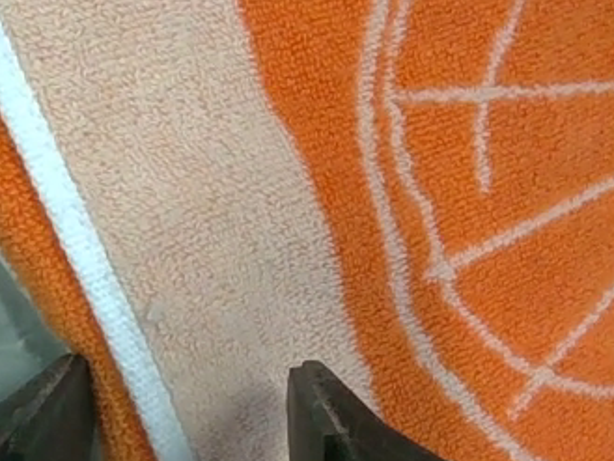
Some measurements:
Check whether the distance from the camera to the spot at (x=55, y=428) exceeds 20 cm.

No.

